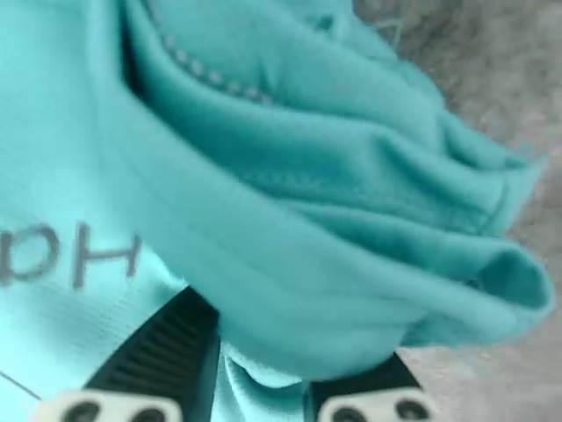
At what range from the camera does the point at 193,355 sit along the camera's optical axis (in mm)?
91

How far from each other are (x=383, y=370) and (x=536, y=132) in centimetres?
7.3

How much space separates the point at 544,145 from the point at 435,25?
47 mm

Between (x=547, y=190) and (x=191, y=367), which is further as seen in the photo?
(x=547, y=190)

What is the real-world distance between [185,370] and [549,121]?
0.354 ft

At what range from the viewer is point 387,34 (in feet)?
0.290

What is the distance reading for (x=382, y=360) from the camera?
0.301 ft

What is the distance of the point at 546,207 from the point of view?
0.391 ft

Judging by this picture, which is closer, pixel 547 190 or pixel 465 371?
pixel 547 190

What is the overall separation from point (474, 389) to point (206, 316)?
5.16 inches

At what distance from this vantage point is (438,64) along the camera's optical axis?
92 millimetres

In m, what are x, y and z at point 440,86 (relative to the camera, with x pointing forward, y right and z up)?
(0.094, 0.036, 0.030)

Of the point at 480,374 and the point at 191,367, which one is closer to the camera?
the point at 191,367

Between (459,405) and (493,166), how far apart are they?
12.7cm

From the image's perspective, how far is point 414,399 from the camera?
0.075 metres

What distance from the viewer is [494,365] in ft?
0.534

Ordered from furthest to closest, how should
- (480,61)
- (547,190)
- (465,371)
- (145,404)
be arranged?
(465,371)
(547,190)
(480,61)
(145,404)

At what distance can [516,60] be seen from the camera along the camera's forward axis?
93mm

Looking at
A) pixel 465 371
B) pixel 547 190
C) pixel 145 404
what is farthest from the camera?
pixel 465 371

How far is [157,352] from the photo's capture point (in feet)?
0.292

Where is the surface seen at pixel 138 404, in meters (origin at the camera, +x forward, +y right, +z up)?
(0.071, -0.027, -0.034)

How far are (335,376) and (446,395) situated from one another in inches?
4.32

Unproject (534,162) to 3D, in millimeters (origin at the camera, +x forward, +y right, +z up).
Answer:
(109, 67, 13)
